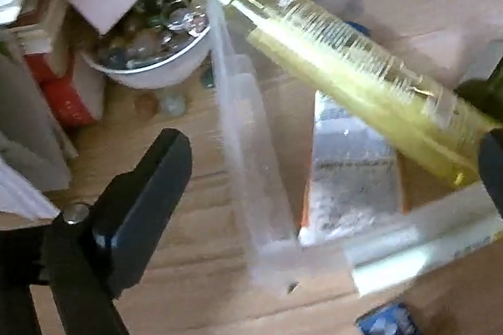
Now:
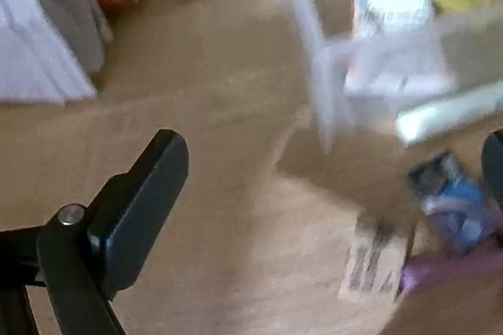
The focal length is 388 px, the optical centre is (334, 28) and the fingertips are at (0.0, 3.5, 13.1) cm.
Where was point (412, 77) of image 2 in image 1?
[369, 227]
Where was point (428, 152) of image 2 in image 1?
[382, 299]
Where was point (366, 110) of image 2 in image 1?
[322, 260]
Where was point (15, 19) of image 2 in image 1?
out of view
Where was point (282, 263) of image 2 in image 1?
out of view
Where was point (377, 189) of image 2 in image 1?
[331, 333]
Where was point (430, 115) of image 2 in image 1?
[385, 269]
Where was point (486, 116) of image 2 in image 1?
[443, 265]
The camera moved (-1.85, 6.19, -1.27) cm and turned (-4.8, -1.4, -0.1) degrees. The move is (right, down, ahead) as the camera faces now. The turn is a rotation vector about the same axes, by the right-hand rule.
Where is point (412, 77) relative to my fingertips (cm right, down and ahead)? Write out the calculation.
Match in image 1: (369, 227)
Lens distortion: too large to triangulate
Depth ≈ 16.6 cm
Right of the camera = (x − centre x) × depth / focal length = (412 − 334) × 16.6 / 388 = 3.3 cm
Down from the camera = (y − centre y) × depth / focal length = (77 − 28) × 16.6 / 388 = 2.1 cm
From the fingertips = (right, down, depth) − fingertips = (3.3, 2.1, 16.6) − (0.0, 3.5, 13.1) = (3.3, -1.4, 3.5) cm
Is that point where the fingertips would close? no
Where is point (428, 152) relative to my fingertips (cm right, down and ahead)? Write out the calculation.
Match in image 1: (382, 299)
Lens distortion: too large to triangulate
Depth ≈ 18.5 cm
Right of the camera ≈ 4.7 cm
Down from the camera ≈ 6.3 cm
From the fingertips = (right, down, depth) − fingertips = (4.7, 6.3, 18.5) − (0.0, 3.5, 13.1) = (4.7, 2.8, 5.4) cm
Is that point where the fingertips would close? no
